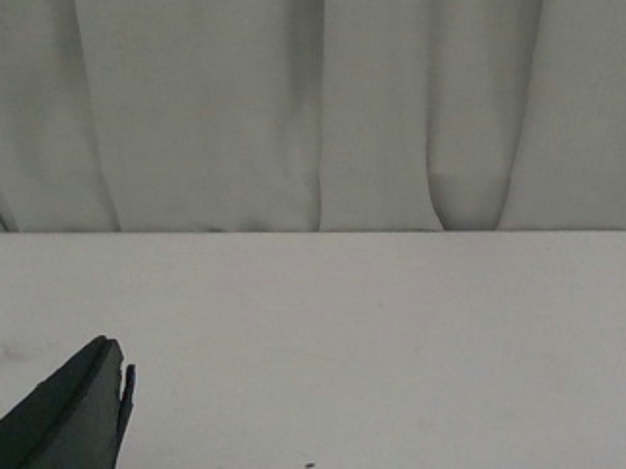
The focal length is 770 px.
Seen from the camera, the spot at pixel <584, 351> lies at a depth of 47.3 centimetres.
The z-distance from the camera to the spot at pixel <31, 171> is 54.2 centimetres.
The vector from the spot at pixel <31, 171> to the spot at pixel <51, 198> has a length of 2.9 centimetres.
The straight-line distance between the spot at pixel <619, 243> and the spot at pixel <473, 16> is 21.5 centimetres.
